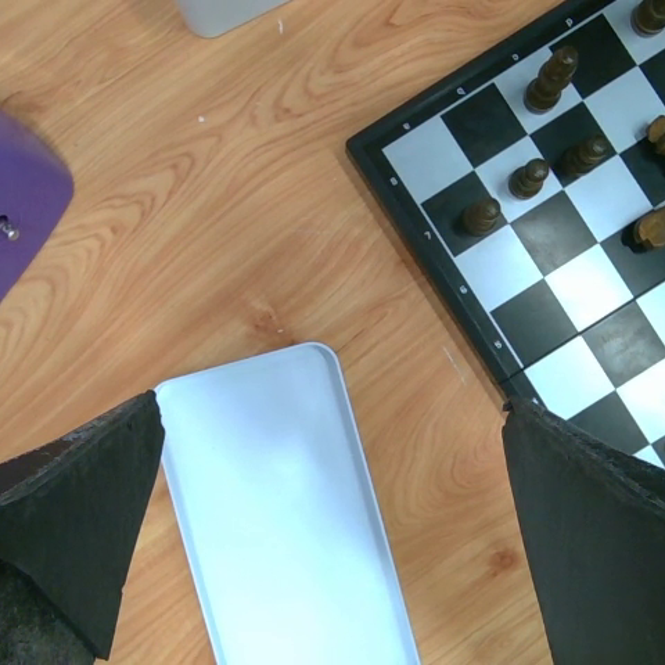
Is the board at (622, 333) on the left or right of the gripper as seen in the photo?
right
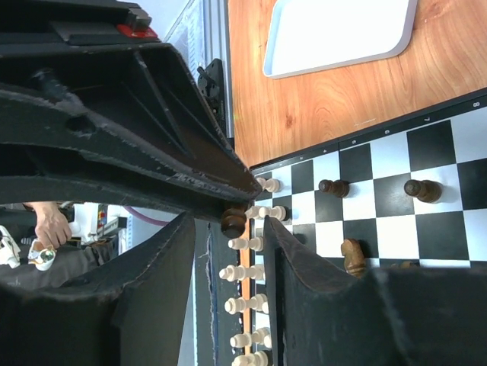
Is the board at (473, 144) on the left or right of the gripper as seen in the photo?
right
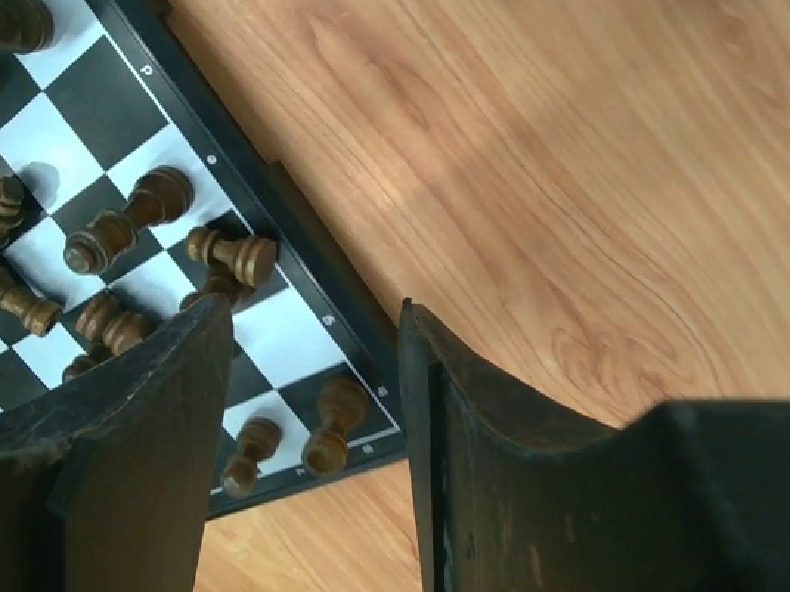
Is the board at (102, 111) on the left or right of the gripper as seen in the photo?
left
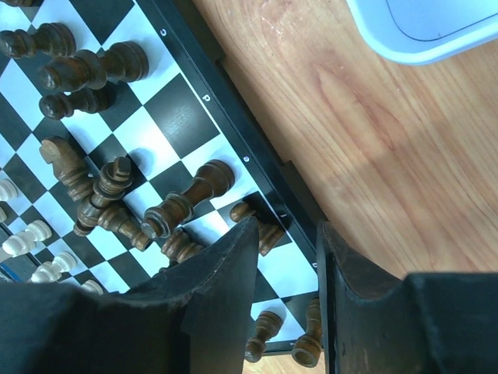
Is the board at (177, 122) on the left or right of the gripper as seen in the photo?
left
